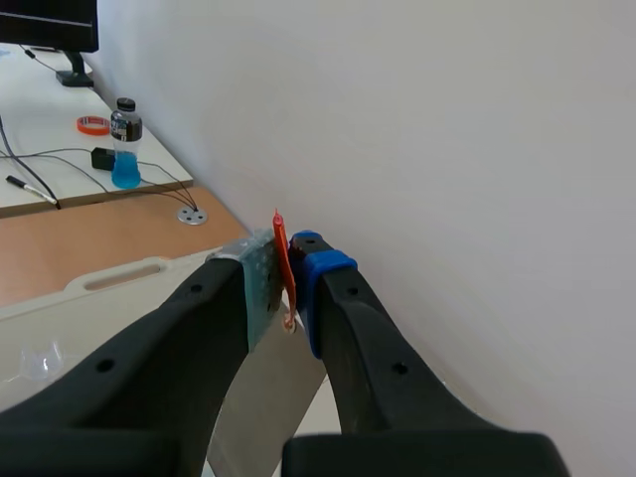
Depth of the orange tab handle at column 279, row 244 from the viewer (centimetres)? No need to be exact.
Maybe 12 centimetres.

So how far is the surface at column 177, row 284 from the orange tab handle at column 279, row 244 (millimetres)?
That's roughly 444 millimetres.

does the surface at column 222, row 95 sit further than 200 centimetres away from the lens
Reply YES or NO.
NO

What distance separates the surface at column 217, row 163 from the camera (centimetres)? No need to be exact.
It's about 105 centimetres away.

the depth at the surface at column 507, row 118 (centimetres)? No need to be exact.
The camera is 52 centimetres from the surface at column 507, row 118.

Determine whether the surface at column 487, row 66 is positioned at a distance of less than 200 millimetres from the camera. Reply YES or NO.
NO

